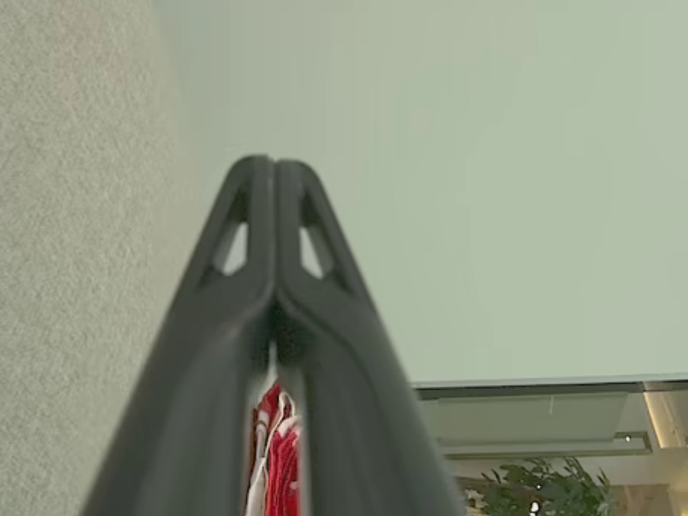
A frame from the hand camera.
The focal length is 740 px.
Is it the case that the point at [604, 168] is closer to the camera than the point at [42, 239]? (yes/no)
No.
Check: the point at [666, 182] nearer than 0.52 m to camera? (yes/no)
No.
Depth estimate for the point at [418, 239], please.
1.101 m.
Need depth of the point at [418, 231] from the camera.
1.089 m.
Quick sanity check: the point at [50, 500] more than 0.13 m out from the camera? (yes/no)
Yes.
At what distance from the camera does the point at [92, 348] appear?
0.285 m.
